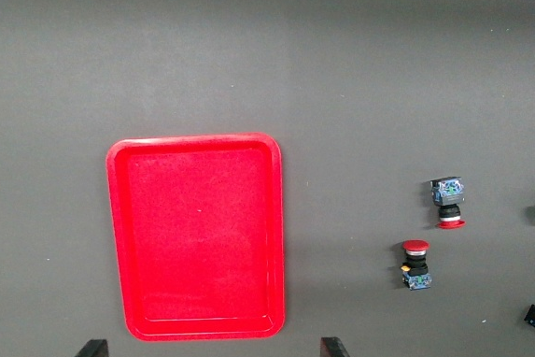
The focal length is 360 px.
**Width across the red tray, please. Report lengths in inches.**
10.5

